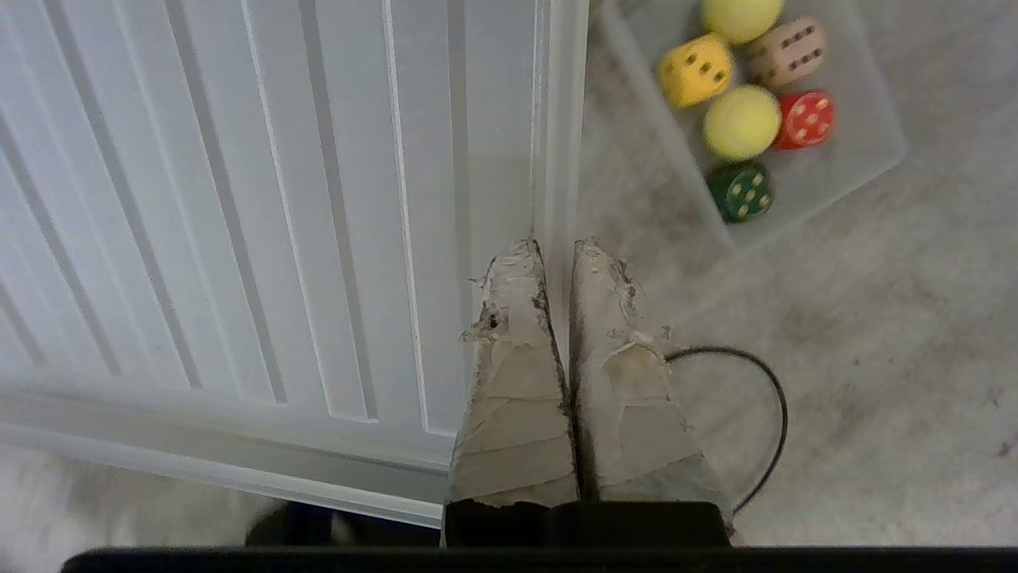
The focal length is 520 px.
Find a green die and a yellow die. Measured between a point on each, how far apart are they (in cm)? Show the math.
Green die: pixel (736, 181), depth ~ 48.6 cm
Yellow die: pixel (694, 70), depth ~ 45.7 cm
Gap across the image ~ 10.6 cm
Depth gap = 48.6 - 45.7 = 2.9 cm
Distance = sqrt(gap across the image**2 + depth gap**2) = sqrt(10.6**2 + 2.9**2) = 11.0 cm
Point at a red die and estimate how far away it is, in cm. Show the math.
Position in the image: (807, 106)
Edge pixels: (804, 91), (804, 147)
Apparent size = 147 - 91 = 56 px
Physical size ~ 5.0 cm
Distance = focal length * physical size / apparent size = 520 * 5.0 / 56 = 46.4 cm
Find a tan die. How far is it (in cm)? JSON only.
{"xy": [786, 54], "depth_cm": 45.8}
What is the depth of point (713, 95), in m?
0.50
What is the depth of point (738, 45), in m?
0.48
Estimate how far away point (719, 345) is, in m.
0.59
